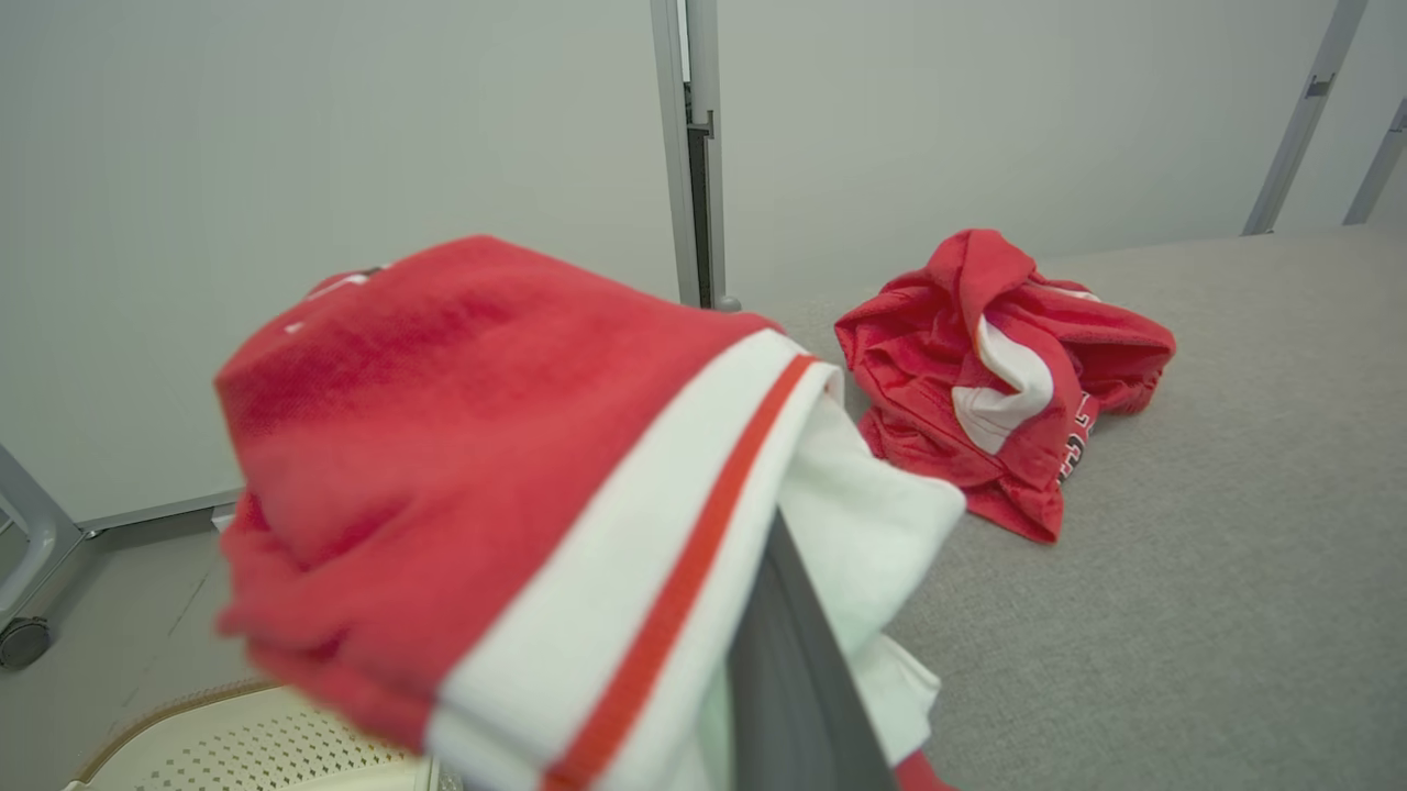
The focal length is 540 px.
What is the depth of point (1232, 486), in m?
0.269
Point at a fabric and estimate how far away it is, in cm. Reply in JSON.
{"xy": [994, 355], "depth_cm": 25.6}
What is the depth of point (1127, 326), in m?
0.289
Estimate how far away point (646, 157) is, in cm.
68.9
